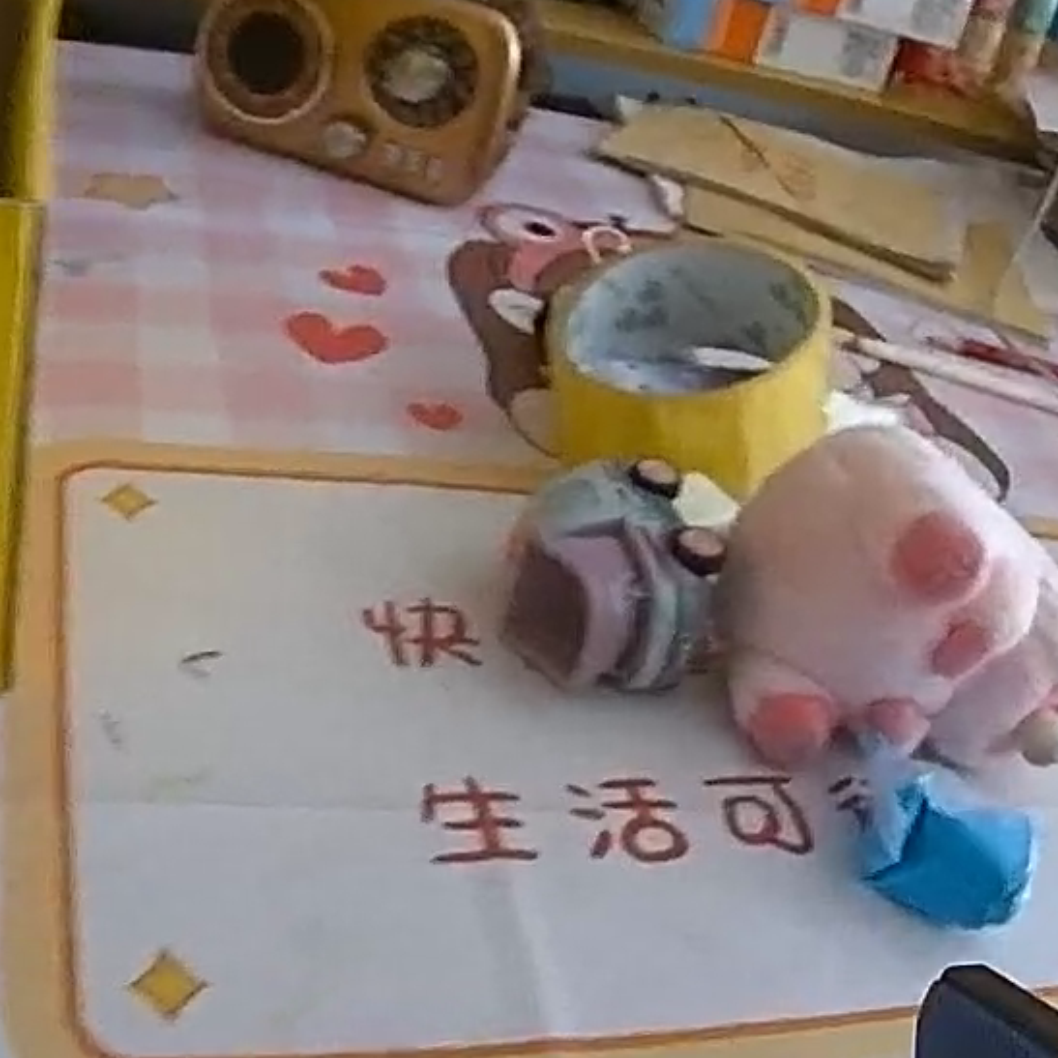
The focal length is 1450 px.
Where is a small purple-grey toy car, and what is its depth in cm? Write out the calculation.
Pixel: (606, 587)
Edges: (603, 689), (619, 463)
Size in the image = √((619 - 603)² + (689 - 463)²) = 227 px
True size ≈ 5.8 cm
Depth = focal length × true size / size in the image = 1450 × 5.8 / 227 = 37.0 cm
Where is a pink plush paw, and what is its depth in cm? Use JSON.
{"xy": [915, 616], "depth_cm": 32.4}
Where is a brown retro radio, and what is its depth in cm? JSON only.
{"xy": [358, 78], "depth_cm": 55.2}
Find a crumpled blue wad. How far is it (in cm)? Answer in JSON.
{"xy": [944, 857], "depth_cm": 31.7}
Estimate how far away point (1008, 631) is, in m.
0.330
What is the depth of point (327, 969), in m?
0.276
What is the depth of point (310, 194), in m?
0.559
